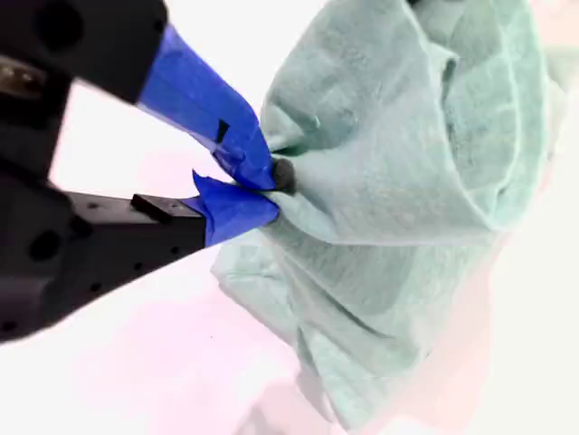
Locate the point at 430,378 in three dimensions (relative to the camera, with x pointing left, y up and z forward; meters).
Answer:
(-0.051, -0.079, 0.169)

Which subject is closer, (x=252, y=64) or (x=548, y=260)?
(x=548, y=260)

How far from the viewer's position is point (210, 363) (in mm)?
227

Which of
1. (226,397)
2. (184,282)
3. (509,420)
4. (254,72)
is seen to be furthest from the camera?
(254,72)

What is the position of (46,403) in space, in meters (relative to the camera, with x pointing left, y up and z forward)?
(0.178, -0.145, 0.272)

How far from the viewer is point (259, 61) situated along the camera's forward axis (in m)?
0.386

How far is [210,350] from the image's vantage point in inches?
9.10

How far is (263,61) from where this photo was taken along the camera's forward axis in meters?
0.384

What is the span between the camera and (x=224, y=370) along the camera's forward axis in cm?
22.0

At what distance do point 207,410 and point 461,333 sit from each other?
140mm

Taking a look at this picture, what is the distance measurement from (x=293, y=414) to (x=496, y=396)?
0.092 metres

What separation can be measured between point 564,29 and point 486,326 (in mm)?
191

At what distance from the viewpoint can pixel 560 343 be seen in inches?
6.11

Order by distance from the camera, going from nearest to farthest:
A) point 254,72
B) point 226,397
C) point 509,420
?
point 509,420 < point 226,397 < point 254,72

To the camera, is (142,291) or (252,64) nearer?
(142,291)

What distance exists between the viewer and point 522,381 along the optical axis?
6.09 inches

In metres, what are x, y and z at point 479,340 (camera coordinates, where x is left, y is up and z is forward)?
(-0.072, -0.061, 0.168)

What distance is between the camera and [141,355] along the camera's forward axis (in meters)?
0.254

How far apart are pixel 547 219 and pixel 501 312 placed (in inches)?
2.05

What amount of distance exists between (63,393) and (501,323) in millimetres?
279

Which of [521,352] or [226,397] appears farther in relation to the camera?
[226,397]

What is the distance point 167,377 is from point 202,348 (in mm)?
28

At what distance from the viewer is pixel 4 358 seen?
315 mm
